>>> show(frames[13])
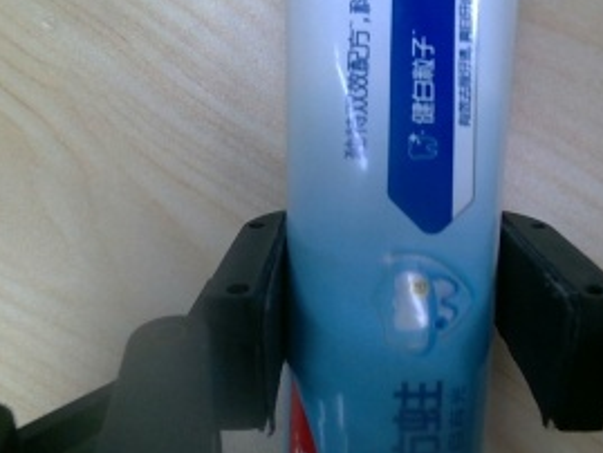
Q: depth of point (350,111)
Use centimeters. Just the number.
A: 6.8
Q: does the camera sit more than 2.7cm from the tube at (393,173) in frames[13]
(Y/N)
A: Y.
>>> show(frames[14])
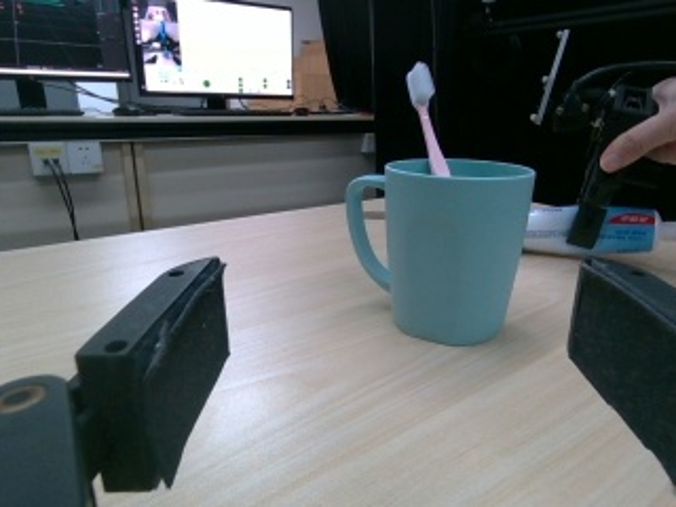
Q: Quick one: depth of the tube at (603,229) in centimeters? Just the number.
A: 39.8
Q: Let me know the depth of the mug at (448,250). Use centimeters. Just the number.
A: 24.8
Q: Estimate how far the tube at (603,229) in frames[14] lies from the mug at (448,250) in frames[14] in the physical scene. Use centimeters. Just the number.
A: 23.1
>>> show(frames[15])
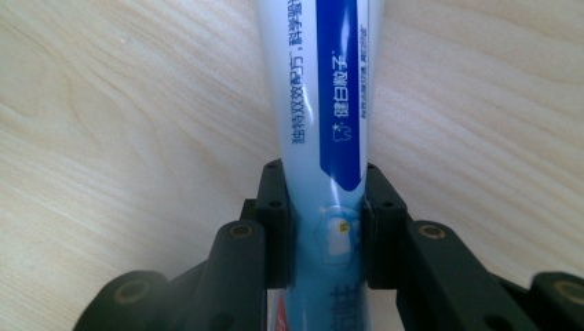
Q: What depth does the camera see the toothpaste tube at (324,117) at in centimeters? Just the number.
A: 7.4
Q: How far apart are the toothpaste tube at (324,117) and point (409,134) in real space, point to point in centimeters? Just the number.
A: 5.6
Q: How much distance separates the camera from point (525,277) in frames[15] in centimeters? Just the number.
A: 12.3
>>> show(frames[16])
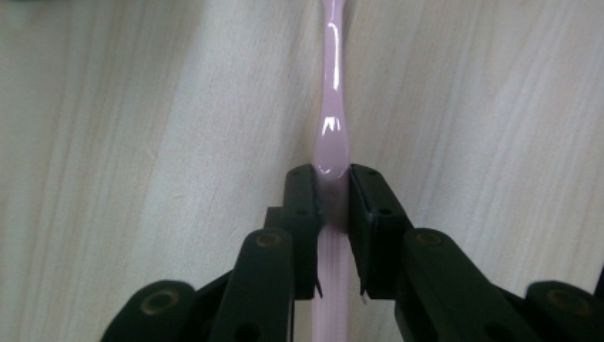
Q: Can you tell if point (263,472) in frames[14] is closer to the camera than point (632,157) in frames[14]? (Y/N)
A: Y.
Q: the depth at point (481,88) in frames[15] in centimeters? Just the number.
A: 11.1
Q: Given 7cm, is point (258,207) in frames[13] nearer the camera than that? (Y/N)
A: N.
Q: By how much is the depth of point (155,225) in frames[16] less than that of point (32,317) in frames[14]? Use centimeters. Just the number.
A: 18.6
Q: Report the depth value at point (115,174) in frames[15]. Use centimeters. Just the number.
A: 12.3
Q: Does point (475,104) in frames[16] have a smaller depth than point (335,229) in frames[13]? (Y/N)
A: N.
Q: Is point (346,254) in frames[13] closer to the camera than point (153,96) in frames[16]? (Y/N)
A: Y.
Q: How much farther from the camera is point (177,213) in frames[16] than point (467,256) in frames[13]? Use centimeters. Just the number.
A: 5.2
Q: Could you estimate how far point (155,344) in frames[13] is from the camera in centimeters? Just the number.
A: 6.6
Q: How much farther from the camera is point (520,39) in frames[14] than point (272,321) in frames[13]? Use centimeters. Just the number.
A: 126.3
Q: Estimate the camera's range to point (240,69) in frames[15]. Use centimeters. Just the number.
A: 11.4
